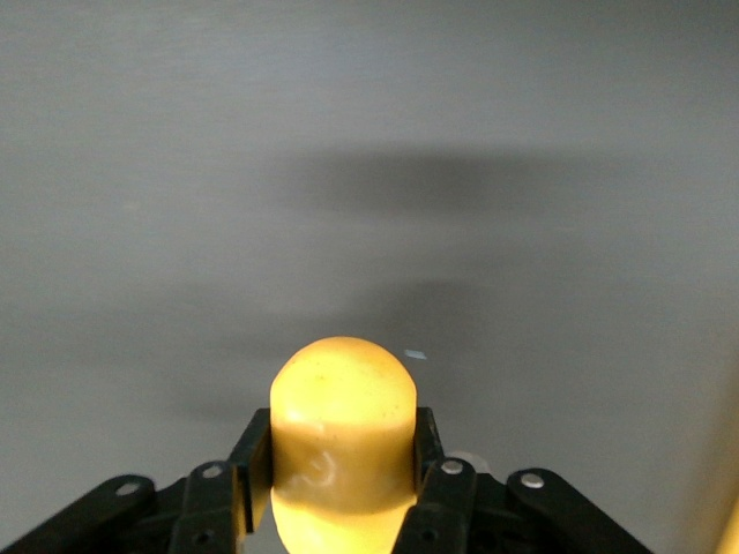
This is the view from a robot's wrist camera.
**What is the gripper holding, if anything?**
The gripper is holding a smooth yellow object with a rounded end.

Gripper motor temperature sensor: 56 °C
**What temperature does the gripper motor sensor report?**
The gripper motor sensor reports 56 °C.

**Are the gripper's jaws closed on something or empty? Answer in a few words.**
Closed on something

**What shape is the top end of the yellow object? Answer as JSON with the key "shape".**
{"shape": "rounded"}

**Is the separation between the spot at (x=343, y=394) and the camera under 10 cm?**
no

